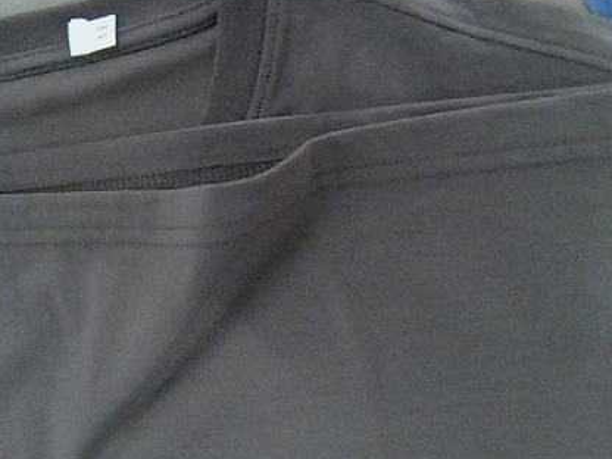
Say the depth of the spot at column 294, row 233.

I'd say 25.3 cm.

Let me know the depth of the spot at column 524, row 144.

Its depth is about 23.8 cm.

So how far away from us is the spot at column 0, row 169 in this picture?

Approximately 26.5 cm.

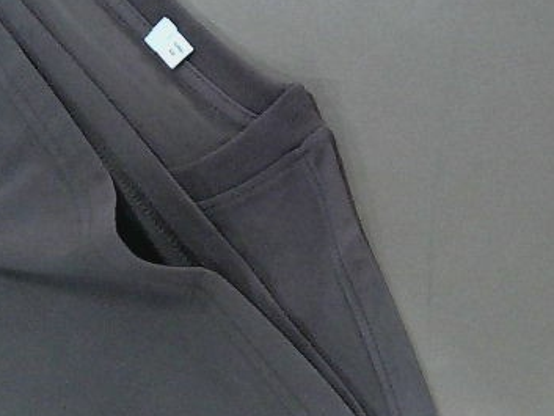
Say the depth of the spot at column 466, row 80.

I'd say 24.6 cm.

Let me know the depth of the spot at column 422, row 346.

Its depth is about 26.2 cm.

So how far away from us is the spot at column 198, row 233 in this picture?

Approximately 29.0 cm.

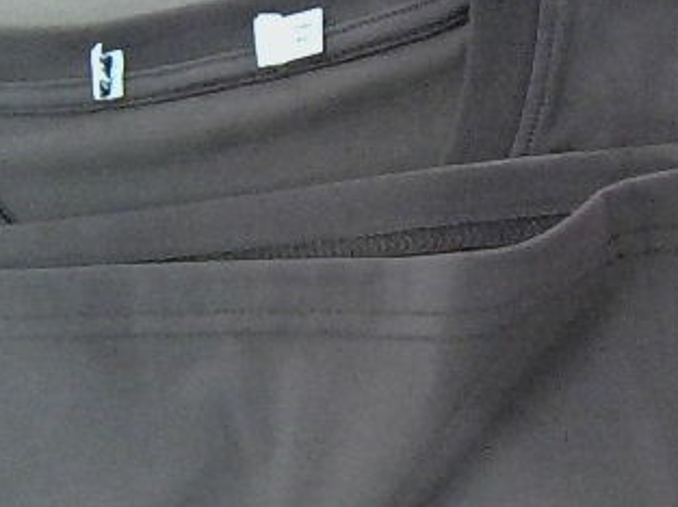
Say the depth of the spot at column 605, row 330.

I'd say 24.8 cm.

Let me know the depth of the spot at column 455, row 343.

Its depth is about 25.8 cm.

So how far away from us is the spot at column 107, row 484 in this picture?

Approximately 30.3 cm.

